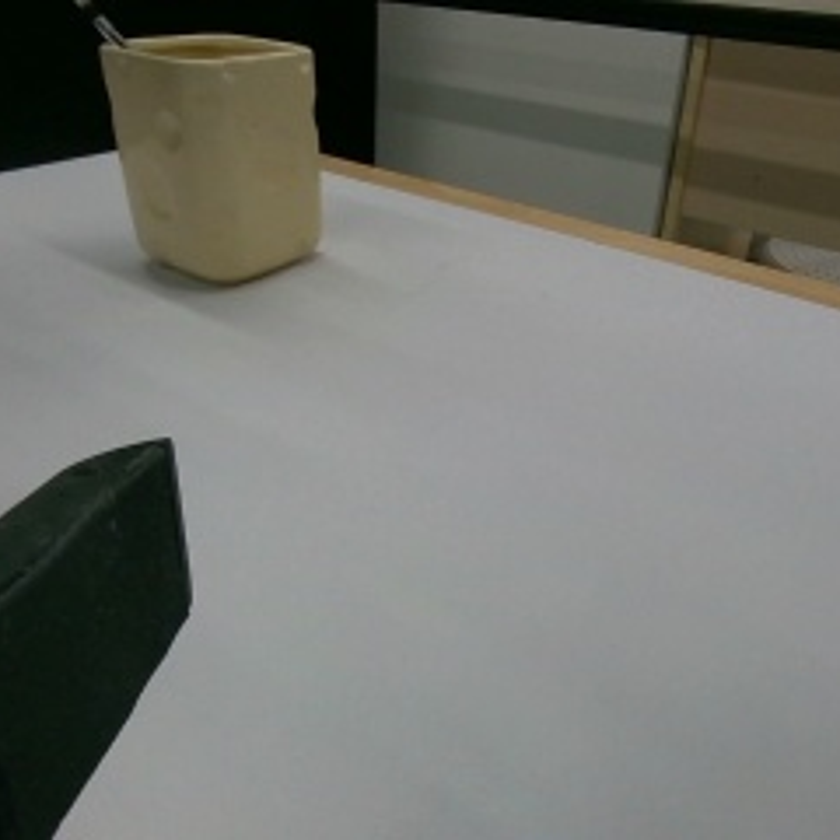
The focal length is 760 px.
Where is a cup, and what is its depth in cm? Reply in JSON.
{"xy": [218, 155], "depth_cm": 35.6}
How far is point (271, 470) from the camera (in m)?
0.262
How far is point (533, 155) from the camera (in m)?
1.616
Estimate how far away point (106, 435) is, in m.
0.276
